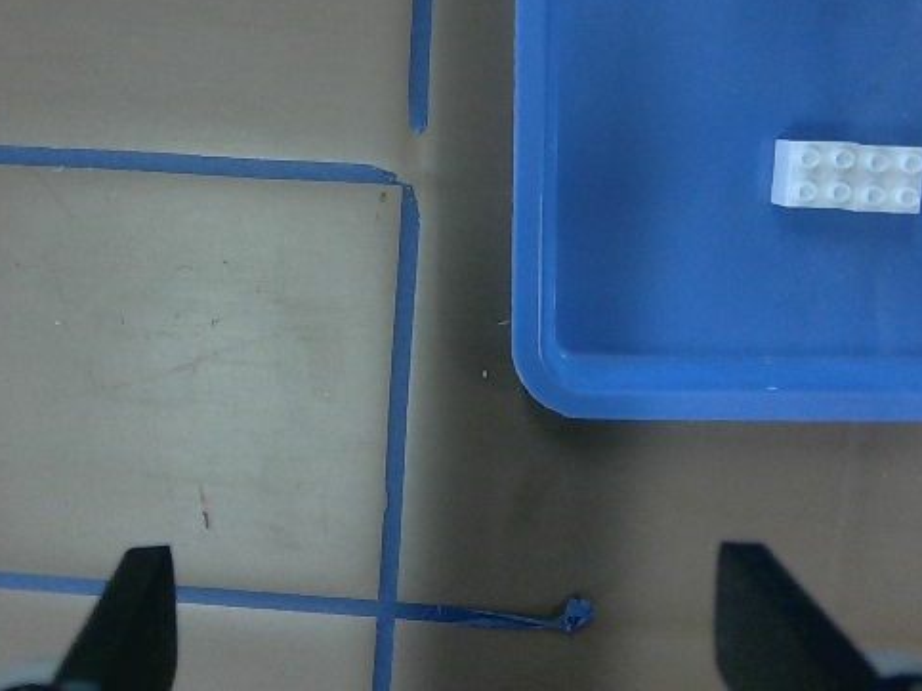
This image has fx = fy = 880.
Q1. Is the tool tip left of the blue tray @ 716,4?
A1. yes

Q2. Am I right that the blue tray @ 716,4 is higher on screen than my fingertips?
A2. yes

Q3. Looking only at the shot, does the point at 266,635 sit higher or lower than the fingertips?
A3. lower

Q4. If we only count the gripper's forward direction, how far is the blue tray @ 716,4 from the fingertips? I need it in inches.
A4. 11.6 inches

